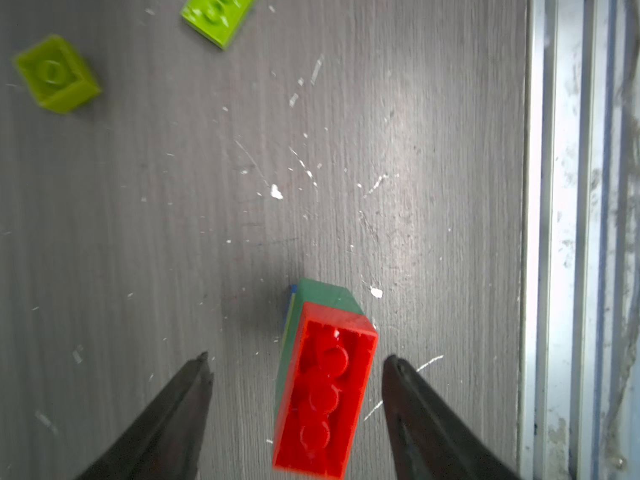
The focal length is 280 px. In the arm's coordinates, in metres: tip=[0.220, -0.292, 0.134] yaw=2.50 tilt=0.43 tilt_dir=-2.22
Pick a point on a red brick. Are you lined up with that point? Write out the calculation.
Red brick: at (326, 394)
Going straight down, the gripper lands at: (290, 340)
Offset right in the picture ≈ 0.014 m
Offset up in the picture ≈ -0.019 m
Picture right, in the arm's axes = (cos(yaw), sin(yaw)) = (cos(2.50), sin(2.50)) = (-0.801, 0.598)
Picture up, in the arm's axes = (-sin(yaw), cos(yaw)) = (-0.598, -0.801)
Move = offset right * picture right + offset up * picture up = 0.014 * (-0.801, 0.598) + (-0.019) * (-0.598, -0.801) = (0.000, 0.024) m
Goal = tip + move = (0.220, -0.292) + (0.000, 0.024) = (0.220, -0.268) m
Length of the move = sqrt(0.000^2 + 0.024^2) = 0.024 m
Lined up (within 0.02 m)? 0.024 >= 0.02, so no
